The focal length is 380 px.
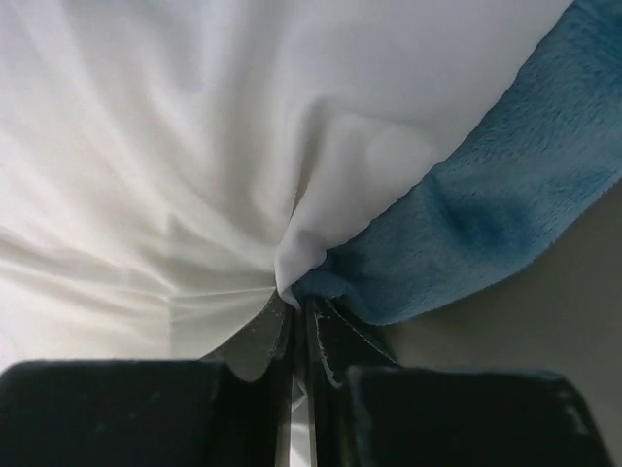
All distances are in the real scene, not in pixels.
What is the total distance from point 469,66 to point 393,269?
63 millimetres

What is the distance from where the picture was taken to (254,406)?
0.047 m

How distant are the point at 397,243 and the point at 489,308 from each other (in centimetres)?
3.4

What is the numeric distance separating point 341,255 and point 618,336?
81mm

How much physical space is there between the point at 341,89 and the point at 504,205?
0.056m

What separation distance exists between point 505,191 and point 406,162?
0.028m

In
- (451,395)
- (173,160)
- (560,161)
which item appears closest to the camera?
(451,395)

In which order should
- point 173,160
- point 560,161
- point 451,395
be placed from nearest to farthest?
point 451,395 < point 560,161 < point 173,160

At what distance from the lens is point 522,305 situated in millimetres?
111

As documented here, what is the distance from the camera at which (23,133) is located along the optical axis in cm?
14.6

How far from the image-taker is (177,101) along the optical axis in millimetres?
121

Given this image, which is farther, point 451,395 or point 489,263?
point 489,263

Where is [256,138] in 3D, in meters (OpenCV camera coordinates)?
(-0.018, -0.032, 0.123)

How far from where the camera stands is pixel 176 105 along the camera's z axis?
0.122 meters

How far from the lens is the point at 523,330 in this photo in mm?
113

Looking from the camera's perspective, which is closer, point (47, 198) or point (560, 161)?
point (560, 161)

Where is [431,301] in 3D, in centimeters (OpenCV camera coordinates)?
(3.9, 2.1, 12.3)

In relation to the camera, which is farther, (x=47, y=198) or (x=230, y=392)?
(x=47, y=198)

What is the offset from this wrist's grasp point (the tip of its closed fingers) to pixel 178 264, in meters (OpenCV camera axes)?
(-0.050, -0.009, 0.004)

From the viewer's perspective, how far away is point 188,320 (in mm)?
165

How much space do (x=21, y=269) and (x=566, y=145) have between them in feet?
0.722

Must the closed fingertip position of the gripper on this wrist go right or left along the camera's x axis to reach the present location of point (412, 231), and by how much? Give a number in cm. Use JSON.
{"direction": "right", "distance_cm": 3.5}

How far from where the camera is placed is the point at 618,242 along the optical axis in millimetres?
92

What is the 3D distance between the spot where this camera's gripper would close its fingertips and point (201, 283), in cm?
4.1

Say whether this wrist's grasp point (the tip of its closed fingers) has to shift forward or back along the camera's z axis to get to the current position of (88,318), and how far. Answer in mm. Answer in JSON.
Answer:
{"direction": "forward", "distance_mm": 35}

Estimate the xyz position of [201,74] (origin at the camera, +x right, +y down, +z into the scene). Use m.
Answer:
(-0.033, -0.050, 0.116)

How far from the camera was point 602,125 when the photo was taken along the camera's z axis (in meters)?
0.087
